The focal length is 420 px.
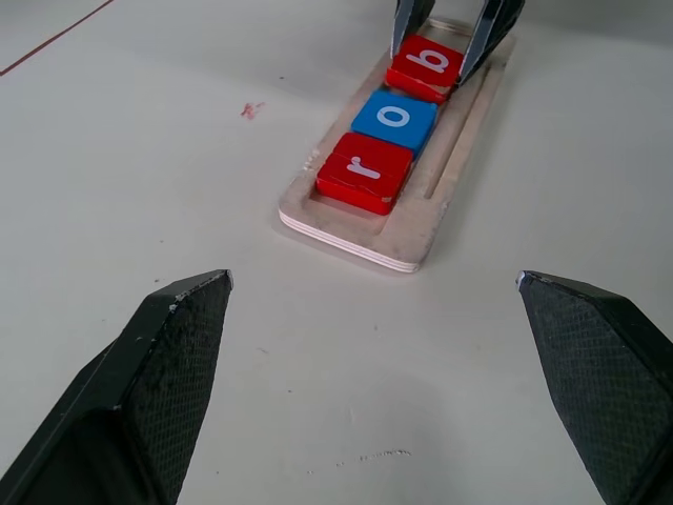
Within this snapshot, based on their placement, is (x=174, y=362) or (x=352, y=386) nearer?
(x=174, y=362)

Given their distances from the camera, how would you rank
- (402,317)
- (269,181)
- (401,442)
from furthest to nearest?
(269,181) → (402,317) → (401,442)

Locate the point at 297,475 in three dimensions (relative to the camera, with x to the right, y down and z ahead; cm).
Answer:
(-1.1, 5.9, 11.0)

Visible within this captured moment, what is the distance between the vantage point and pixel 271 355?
128mm

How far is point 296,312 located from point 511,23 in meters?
0.17

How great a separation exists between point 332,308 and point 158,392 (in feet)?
0.26

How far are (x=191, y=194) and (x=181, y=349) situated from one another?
100 millimetres

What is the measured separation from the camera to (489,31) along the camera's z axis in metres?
0.19

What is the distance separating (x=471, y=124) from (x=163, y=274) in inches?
5.62

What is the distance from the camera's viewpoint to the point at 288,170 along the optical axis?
0.17m

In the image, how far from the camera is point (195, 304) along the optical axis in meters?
0.08

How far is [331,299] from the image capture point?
140mm

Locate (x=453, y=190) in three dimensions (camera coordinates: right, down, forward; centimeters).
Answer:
(4.6, -2.5, 16.5)

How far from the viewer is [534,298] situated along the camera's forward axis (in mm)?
94

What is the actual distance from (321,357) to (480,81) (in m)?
0.16

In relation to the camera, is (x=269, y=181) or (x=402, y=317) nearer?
(x=402, y=317)

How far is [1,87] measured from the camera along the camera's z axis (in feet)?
0.63

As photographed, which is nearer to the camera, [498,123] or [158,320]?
[158,320]

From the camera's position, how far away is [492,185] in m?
0.17

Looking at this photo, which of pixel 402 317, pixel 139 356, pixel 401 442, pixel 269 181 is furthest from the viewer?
pixel 269 181

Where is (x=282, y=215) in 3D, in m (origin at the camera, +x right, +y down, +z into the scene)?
(-0.020, -0.015, 0.153)

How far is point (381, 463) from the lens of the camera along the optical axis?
11.4 centimetres

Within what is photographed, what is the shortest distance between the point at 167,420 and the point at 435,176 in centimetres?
13.5
